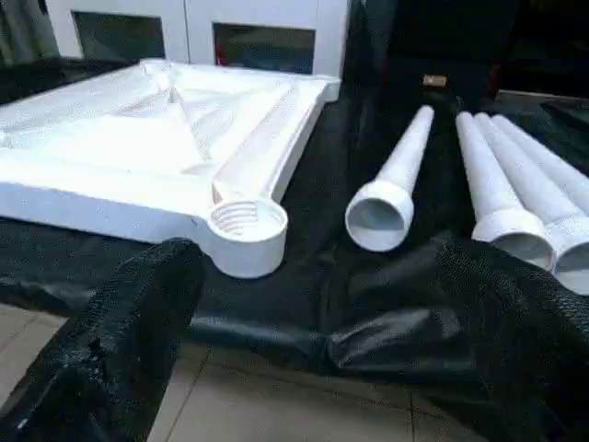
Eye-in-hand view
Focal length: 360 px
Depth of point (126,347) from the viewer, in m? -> about 0.065 metres
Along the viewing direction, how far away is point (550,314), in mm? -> about 66 millimetres
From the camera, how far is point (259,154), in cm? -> about 37.9 centimetres
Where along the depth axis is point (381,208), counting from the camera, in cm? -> about 33.2 centimetres
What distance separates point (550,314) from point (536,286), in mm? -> about 8 millimetres
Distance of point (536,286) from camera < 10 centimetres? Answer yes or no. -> yes
